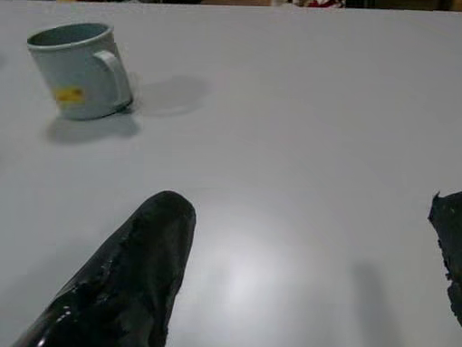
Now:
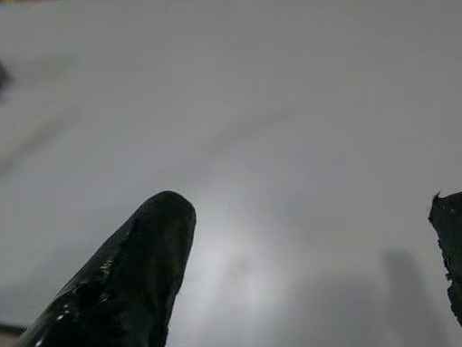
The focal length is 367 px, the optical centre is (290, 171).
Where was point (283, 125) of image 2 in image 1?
hidden
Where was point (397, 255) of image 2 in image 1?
out of view
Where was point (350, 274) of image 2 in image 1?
out of view
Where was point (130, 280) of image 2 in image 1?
on the gripper
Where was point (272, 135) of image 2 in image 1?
hidden
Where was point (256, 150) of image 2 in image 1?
hidden
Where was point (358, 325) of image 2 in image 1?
out of view
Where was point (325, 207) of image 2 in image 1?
out of view
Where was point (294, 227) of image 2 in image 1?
out of view
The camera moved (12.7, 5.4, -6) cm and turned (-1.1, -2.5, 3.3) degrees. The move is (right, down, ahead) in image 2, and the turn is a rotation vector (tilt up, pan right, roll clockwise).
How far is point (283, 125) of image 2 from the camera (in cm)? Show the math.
Same point in image 1: hidden, so can't triangulate
Depth by eye ≈ 29.3 cm
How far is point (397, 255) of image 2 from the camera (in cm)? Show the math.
Same point in image 1: out of view, so can't triangulate
Depth by eye ≈ 18.3 cm
